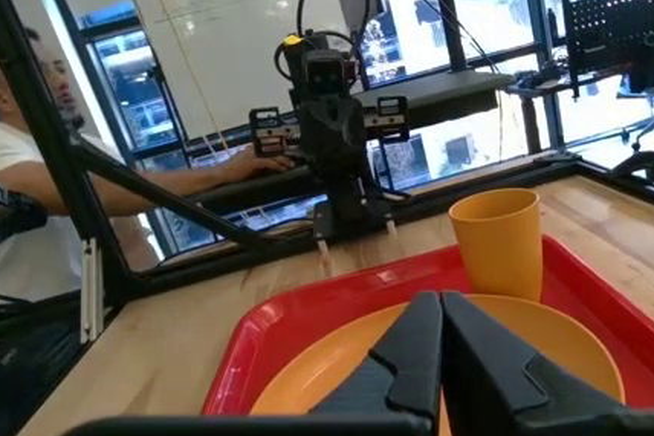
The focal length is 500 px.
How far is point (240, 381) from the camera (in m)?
0.446
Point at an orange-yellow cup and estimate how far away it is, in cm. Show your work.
Location: (489, 253)
Endpoints: (461, 249), (540, 244)
Span in pixels = √((540 - 461)² + (249 - 244)²) = 79 px
True span ≈ 6.8 cm
Distance from the camera = focal length × true span / span in pixels = 500 × 6.8 / 79 = 43.0 cm
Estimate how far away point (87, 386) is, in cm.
52.4
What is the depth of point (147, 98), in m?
3.241
